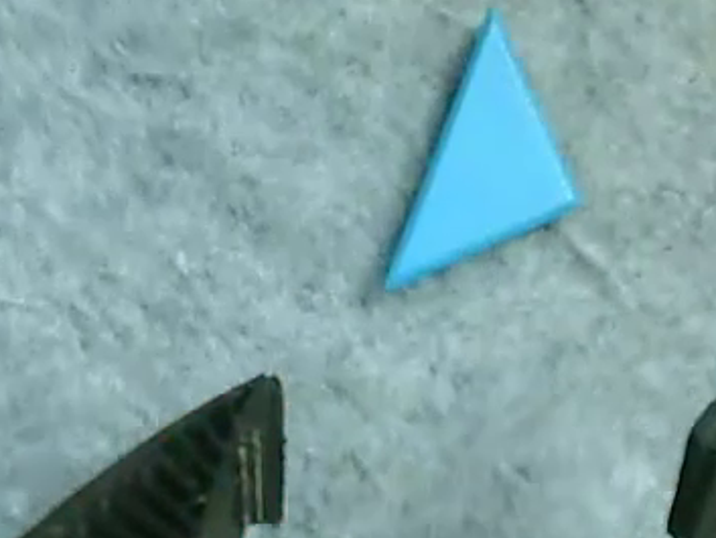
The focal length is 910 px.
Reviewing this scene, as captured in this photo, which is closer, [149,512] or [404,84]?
[149,512]

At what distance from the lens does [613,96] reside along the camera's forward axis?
0.515 ft

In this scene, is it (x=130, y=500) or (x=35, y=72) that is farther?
(x=35, y=72)

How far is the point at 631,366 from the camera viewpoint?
0.156m

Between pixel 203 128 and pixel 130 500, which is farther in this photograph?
pixel 203 128

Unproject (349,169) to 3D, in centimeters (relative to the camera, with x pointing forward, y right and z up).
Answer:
(15.3, -0.1, 1.7)

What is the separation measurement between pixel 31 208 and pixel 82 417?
1.38 inches

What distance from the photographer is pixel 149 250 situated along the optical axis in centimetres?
15.1

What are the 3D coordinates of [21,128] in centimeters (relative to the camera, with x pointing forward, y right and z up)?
(15.0, -5.6, 2.3)

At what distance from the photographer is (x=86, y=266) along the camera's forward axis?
0.150m

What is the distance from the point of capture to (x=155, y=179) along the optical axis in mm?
151

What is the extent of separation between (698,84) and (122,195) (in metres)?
0.100

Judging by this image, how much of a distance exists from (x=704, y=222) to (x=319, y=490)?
0.079 meters

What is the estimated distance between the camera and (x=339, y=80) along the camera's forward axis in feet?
0.503

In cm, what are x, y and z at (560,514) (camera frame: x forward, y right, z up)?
(15.4, 3.3, -4.1)

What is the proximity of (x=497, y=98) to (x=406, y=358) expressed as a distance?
45 mm

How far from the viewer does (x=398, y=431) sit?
0.153 meters

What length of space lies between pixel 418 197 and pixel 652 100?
4.6 centimetres

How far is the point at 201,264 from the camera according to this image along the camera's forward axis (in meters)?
0.151

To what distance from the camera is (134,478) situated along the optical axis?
10.2 cm
